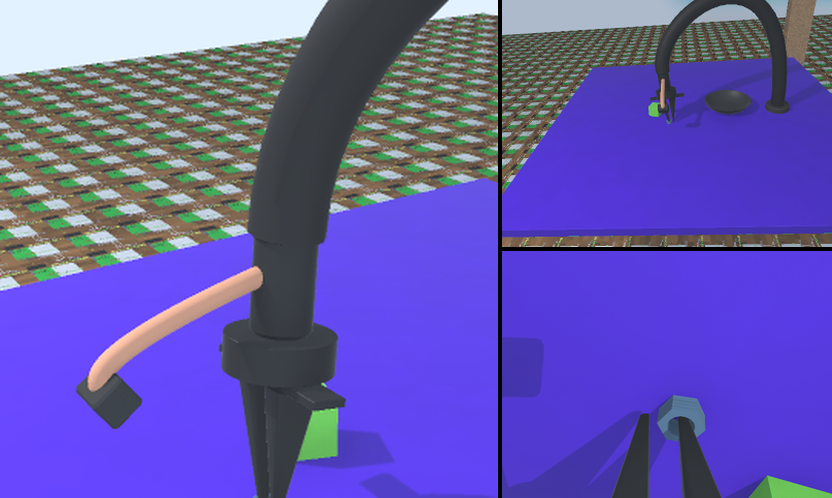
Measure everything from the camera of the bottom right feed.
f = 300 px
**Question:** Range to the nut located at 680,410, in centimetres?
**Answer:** I'd estimate 13.2 centimetres.

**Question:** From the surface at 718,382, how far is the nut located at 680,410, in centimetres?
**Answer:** I'd say 2.1 centimetres.

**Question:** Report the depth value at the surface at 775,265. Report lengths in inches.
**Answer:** Roughly 4.1 inches from the viewpoint.

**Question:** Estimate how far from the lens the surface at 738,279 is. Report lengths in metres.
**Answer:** That's 0.108 metres.

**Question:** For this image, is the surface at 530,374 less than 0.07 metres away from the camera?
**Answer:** No.

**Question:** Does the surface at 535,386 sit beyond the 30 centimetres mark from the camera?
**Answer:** No.

